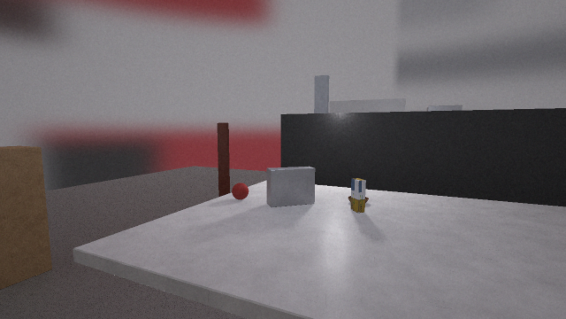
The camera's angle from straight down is 84 degrees.
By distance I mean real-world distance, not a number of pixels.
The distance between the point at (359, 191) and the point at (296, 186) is 19.0 centimetres.
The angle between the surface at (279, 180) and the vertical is 0 degrees.
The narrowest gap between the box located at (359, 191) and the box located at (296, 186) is 11.8 centimetres.
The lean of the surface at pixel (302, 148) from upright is 0 degrees.
